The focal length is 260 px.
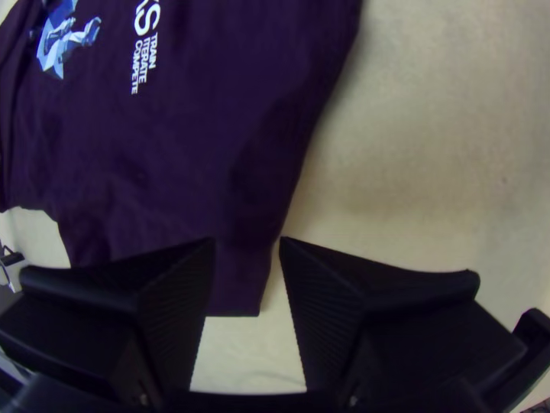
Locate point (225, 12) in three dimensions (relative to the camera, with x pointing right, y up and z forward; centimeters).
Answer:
(-2.7, 11.2, 12.0)

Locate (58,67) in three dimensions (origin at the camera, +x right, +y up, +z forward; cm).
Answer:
(-22.6, 13.9, 17.4)

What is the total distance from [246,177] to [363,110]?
7.1 centimetres

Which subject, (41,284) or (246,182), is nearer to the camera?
(41,284)

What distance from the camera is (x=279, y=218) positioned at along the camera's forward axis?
145mm

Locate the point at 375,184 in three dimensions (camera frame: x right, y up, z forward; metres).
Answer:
(0.052, 0.010, 0.128)

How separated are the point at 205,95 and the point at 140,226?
11.1 cm

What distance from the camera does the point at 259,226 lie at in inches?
5.86

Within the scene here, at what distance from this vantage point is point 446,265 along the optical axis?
12.6 cm

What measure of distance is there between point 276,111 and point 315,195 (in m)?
0.048

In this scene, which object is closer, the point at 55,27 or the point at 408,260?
the point at 408,260

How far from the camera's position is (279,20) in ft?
0.372

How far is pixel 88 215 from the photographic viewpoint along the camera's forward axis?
0.189 metres

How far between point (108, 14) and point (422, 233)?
0.915 feet

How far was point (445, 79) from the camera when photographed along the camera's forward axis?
3.97 inches

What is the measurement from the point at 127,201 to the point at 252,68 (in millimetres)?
133

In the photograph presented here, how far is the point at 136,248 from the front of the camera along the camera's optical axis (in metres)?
0.188

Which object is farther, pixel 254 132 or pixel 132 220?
pixel 132 220

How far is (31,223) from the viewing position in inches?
10.84

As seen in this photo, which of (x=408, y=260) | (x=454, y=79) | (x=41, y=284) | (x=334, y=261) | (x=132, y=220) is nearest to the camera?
(x=41, y=284)

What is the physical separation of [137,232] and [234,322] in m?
0.101

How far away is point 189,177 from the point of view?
15.3 cm

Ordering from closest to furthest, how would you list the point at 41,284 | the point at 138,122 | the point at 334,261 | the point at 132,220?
the point at 41,284, the point at 334,261, the point at 138,122, the point at 132,220
